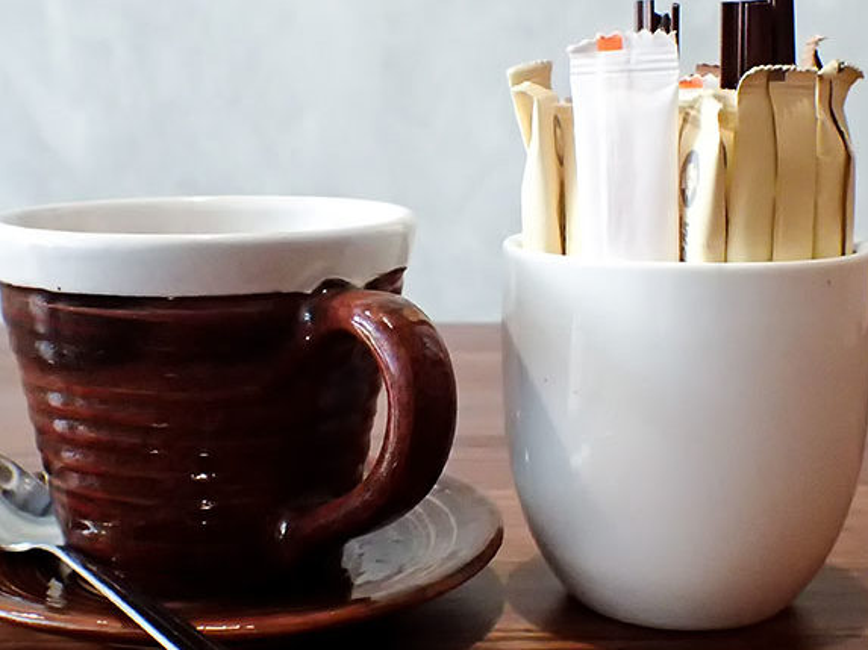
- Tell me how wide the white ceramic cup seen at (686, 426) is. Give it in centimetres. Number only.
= 7.2
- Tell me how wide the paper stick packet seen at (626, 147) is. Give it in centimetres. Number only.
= 2.0
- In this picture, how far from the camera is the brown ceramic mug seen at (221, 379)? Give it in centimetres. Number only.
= 43.2
